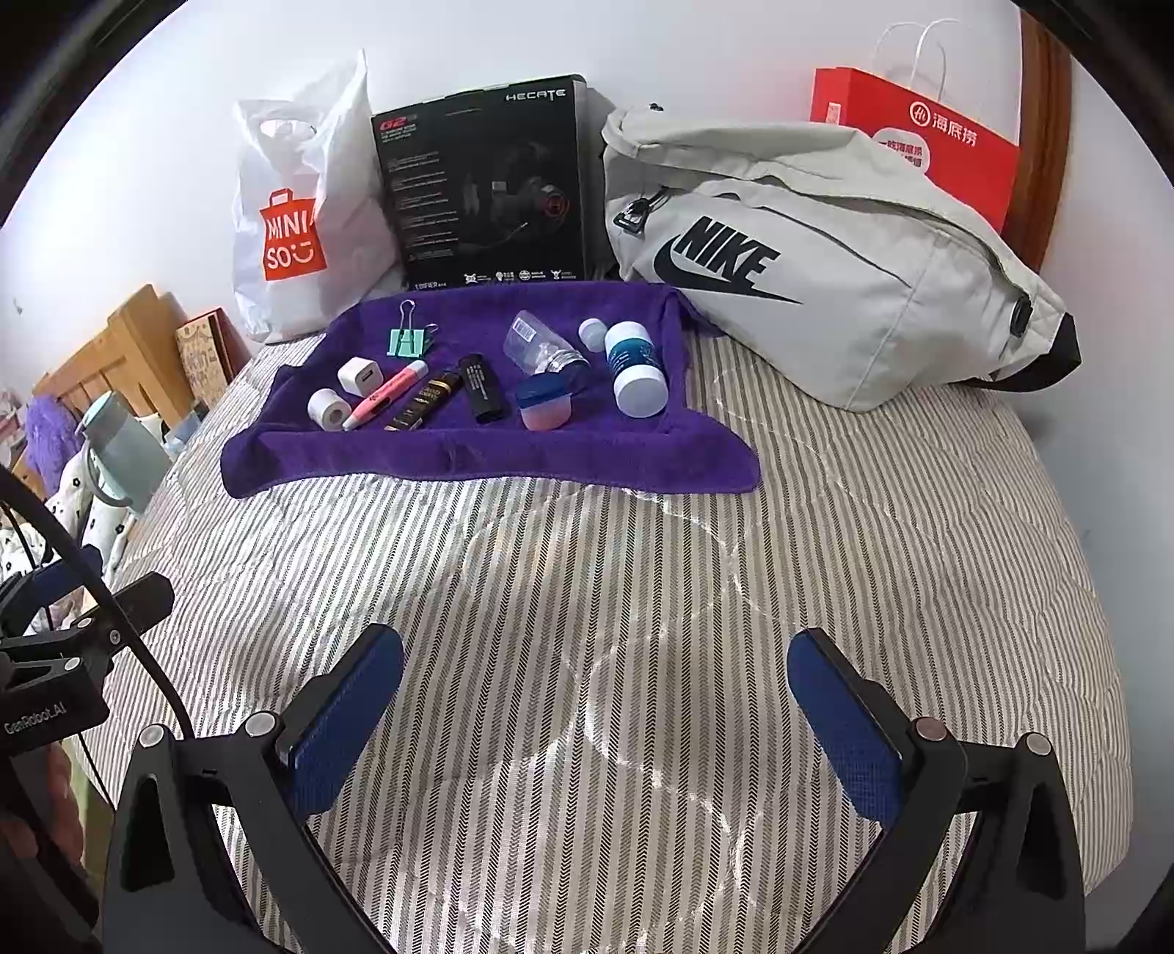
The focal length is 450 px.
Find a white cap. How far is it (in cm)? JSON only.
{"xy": [642, 389], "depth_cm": 28.6}
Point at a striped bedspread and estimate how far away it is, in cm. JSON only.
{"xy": [593, 763], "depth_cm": 17.6}
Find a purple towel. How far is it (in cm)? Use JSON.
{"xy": [674, 452], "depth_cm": 24.8}
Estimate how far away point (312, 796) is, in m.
0.057
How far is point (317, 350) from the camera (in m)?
0.349
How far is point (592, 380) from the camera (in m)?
0.334
